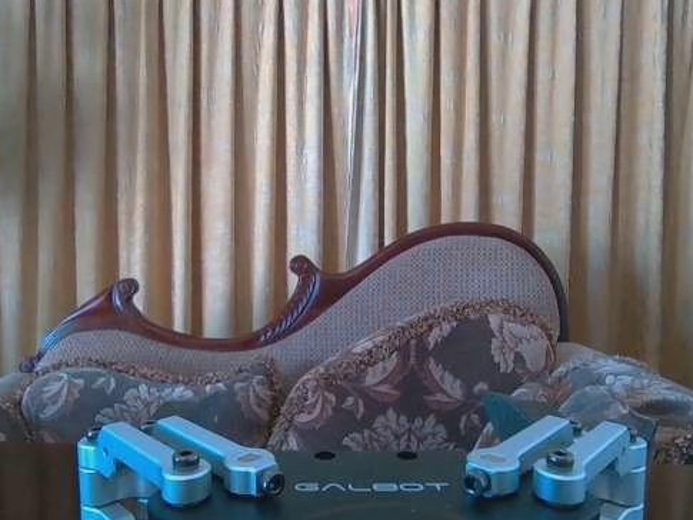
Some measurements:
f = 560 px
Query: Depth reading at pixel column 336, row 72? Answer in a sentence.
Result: From the lens, pixel column 336, row 72 is about 224 centimeters away.
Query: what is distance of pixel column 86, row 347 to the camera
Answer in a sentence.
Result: From the lens, pixel column 86, row 347 is about 166 centimeters away.
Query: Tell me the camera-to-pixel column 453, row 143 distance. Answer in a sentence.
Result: The z-distance from the camera to pixel column 453, row 143 is 228 centimeters.
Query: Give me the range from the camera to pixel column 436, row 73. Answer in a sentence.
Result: Pixel column 436, row 73 sits 227 centimeters from the camera.
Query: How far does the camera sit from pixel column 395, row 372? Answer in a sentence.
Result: Pixel column 395, row 372 has a depth from the camera of 145 centimeters.
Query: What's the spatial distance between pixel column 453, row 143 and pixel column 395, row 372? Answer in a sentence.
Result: The distance from pixel column 453, row 143 to pixel column 395, row 372 is 117 centimeters.
